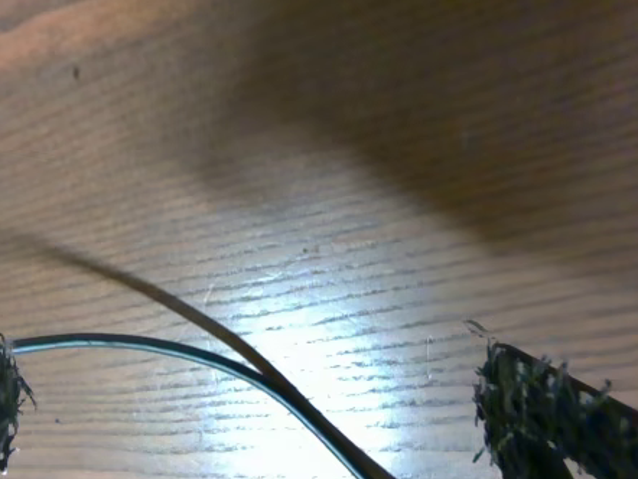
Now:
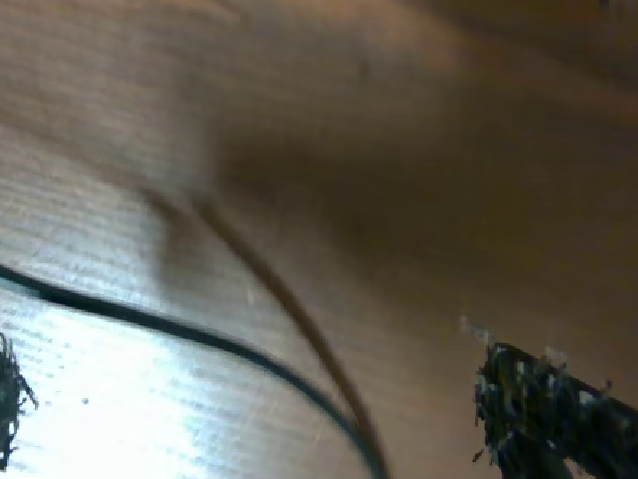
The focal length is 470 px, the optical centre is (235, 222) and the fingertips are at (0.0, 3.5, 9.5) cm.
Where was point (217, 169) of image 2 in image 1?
[34, 210]
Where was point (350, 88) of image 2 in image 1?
[75, 92]
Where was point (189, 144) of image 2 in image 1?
[8, 203]
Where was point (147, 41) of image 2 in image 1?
out of view
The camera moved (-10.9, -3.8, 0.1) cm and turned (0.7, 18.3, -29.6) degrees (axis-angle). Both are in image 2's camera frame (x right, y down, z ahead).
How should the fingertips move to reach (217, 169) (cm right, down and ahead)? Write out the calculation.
In image 1: (34, 210)
Lens distortion: small
With the camera's turn undone = (34, 210) rotated by (-0.7, -18.3, 29.6) degrees = (-130, 52)
Shift in x = -130 - 217 = -347 px
Pixels from centre = -130 - 235 = -365 px
Depth = (focal length * move right - pixels from centre * move ahead) / shift = (470 * (-10.9) - (-365) * 0.1) / (-347) = (-5123 - (-36.5)) / (-347) = -5086.5 / (-347) = 14.7 cm
Right of the camera = (x - centre x) * depth / focal length = (217 - 235) * 14.7 / 470 = -0.6 cm
Down from the camera = (y - centre y) * depth / focal length = (169 - 222) * 14.7 / 470 = -1.7 cm
From the fingertips = (right, down, depth) - fingertips = (-0.6, -1.7, 14.7) - (0.0, 3.5, 9.5) = (-0.6, -5.2, 5.2) cm
Would the fingertips close on that exact spot? no
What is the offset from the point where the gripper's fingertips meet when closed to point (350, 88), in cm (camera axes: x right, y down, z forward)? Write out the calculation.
In image 1: (75, 92)
Lens distortion: small
With the camera's turn undone = (75, 92) rotated by (-0.7, -18.3, 29.6) degrees = (-6, -33)
Shift in x = -6 - 350 = -356 px
Pixels from centre = -6 - 235 = -241 px
Depth = (focal length * move right - pixels from centre * move ahead) / shift = (470 * (-10.9) - (-241) * 0.1) / (-356) = (-5123 - (-24.1)) / (-356) = -5098.9 / (-356) = 14.3 cm
Right of the camera = (x - centre x) * depth / focal length = (350 - 235) * 14.3 / 470 = 3.5 cm
Down from the camera = (y - centre y) * depth / focal length = (88 - 222) * 14.3 / 470 = -4.1 cm
From the fingertips = (right, down, depth) - fingertips = (3.5, -4.1, 14.3) - (0.0, 3.5, 9.5) = (3.5, -7.6, 4.8) cm
Would the fingertips close on that exact spot? no
